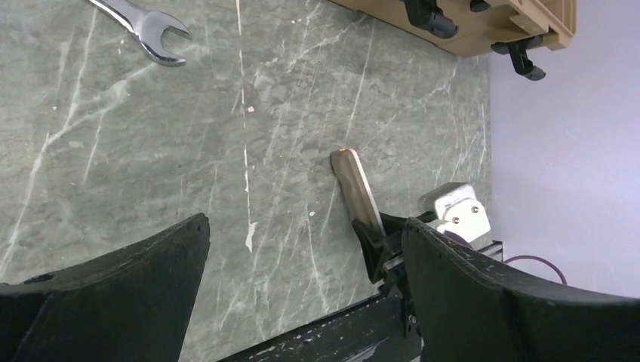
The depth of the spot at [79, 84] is 251 mm.
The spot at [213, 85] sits 319 mm from the camera.
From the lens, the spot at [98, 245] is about 261 mm away.
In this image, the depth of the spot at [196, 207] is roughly 310 mm.
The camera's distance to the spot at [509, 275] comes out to 83 mm.
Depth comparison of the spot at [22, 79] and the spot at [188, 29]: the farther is the spot at [188, 29].
